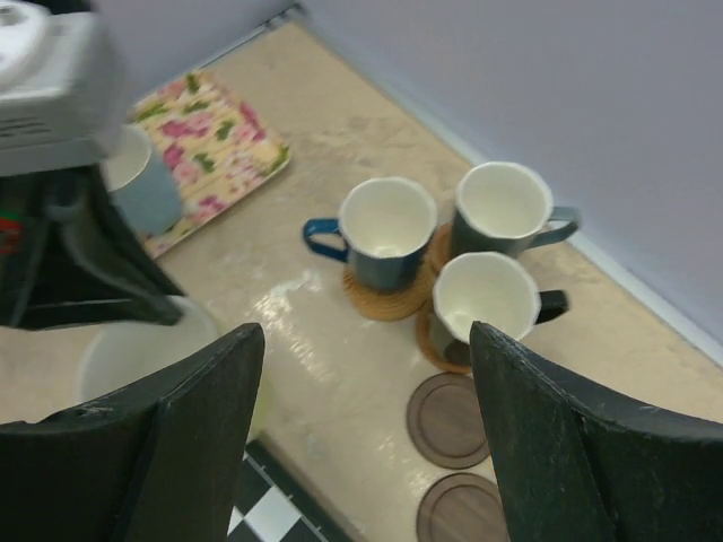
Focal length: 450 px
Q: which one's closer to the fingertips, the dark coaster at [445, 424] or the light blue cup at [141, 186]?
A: The dark coaster
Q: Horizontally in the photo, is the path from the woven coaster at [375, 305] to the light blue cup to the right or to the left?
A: Left
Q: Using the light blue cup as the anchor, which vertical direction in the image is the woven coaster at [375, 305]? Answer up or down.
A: Down
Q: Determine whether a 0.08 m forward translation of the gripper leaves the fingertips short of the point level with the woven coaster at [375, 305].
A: Yes
